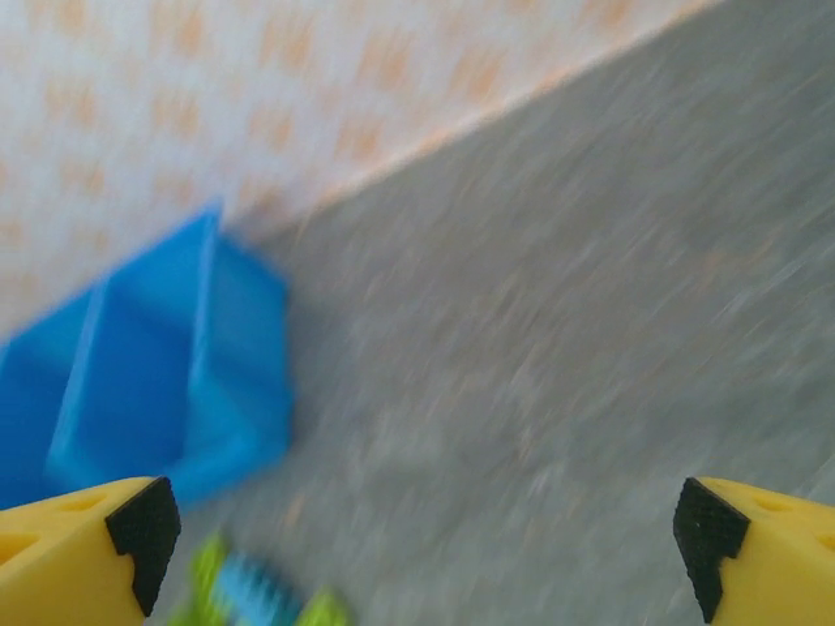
Input: Looking at the image, is the yellow-green lego at pixel <322, 603> situated on the gripper's left or right?
Output: Left.
Input: Robot, how far forward along the gripper's pointing direction is the yellow-green lego at pixel <322, 603> from your fingertips?
Output: Roughly 0.154 m.
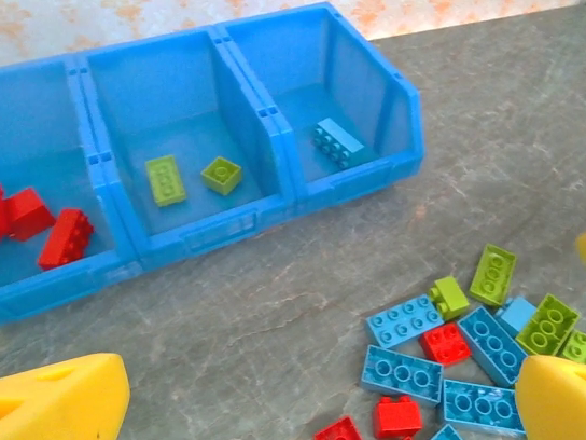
Input: Looking at the image, is the blue brick at pixel <391, 372> situated on the gripper's left or right?
Output: Right.
Input: Robot, how far forward along the gripper's pointing direction is the red lego at pixel <68, 239> from your fingertips?
Output: Roughly 0.274 m.
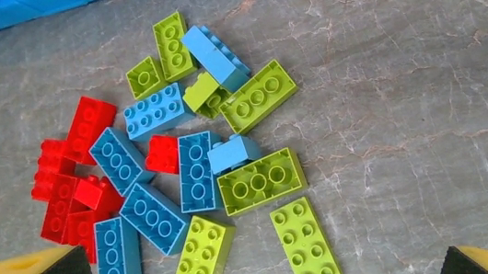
Input: Looking at the image, is the light blue lego at pixel <122, 162> situated on the gripper's left or right?
Output: Left.
Input: Robot, how far forward along the gripper's pointing direction is the red lego at pixel <95, 114> from your fingertips?
Output: Roughly 0.257 m.
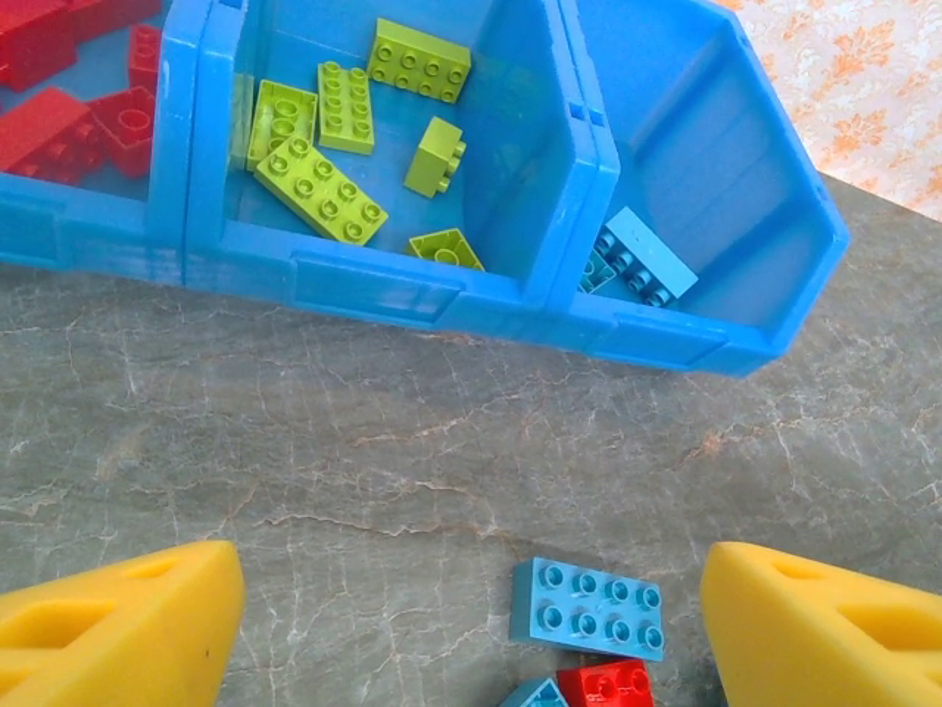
Input: Looking at the image, is the red lego at pixel <620, 684> situated on the gripper's left or right?
Output: Right.
Input: Robot, how far forward along the gripper's pointing direction is the red lego at pixel <620, 684> from your fingertips?
Output: Roughly 0.083 m.
